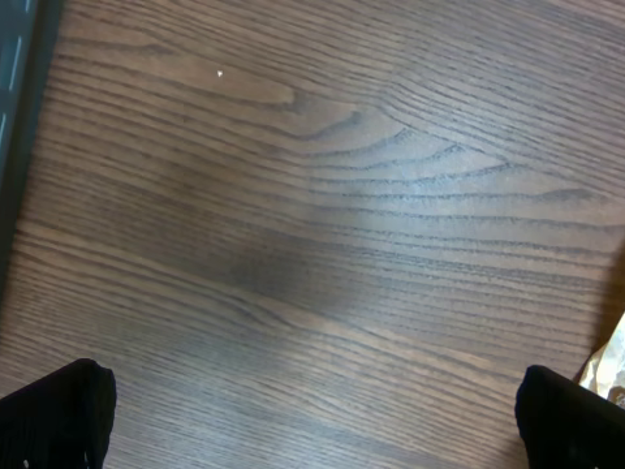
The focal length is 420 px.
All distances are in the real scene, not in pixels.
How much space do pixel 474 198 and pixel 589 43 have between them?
4.33 inches

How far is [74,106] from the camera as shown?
0.807ft

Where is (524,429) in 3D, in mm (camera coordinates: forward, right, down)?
(93, 47, 43)

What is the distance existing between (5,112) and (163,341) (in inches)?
5.99

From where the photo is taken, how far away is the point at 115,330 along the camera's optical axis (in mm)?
265

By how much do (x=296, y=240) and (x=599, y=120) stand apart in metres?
0.195

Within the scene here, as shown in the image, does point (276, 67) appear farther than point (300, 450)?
No

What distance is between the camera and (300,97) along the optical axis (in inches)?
9.73

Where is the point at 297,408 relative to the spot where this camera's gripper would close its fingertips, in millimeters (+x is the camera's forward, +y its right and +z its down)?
(179, -9, 79)

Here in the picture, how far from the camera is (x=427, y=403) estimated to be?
0.900 ft

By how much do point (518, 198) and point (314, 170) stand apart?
0.412ft

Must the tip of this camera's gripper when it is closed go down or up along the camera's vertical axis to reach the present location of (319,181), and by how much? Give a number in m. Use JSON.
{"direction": "up", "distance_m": 0.066}

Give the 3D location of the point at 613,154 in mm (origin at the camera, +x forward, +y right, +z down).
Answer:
(253, 182, -48)

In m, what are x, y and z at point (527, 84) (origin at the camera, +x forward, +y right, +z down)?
(0.247, 0.127, -0.088)

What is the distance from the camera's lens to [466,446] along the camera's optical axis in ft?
0.915

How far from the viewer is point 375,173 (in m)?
0.254

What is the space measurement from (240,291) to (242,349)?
0.038 metres

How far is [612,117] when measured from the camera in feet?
0.822

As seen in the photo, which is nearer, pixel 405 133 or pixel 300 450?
pixel 405 133

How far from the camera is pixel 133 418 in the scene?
0.899ft

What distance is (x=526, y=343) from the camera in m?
0.269

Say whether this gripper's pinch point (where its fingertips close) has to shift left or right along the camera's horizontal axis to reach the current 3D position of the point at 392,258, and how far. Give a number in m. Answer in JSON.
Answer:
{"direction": "right", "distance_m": 0.050}

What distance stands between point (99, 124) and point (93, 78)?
0.085 feet

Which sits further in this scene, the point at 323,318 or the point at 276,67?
the point at 323,318

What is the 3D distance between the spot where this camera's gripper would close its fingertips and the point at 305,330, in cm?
17.4
